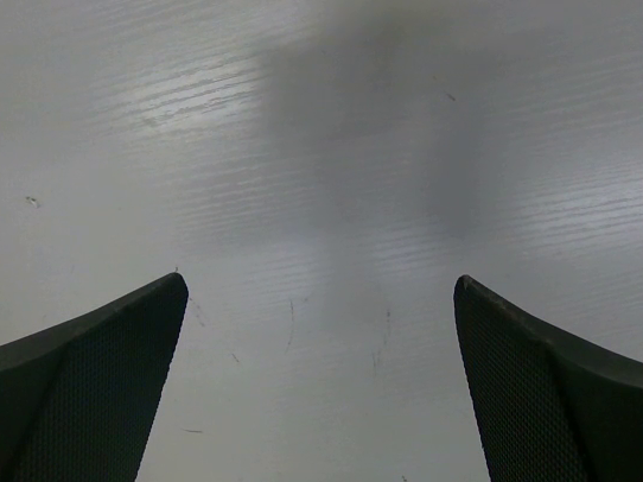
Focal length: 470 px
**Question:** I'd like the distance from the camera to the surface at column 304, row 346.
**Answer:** 27.2 centimetres.

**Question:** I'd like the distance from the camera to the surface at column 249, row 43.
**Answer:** 20.4 centimetres.

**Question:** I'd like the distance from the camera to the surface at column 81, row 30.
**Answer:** 20.4 centimetres.

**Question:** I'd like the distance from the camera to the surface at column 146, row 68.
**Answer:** 21.0 centimetres.

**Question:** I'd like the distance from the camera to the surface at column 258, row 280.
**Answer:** 25.5 centimetres.

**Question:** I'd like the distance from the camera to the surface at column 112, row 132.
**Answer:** 22.4 centimetres.

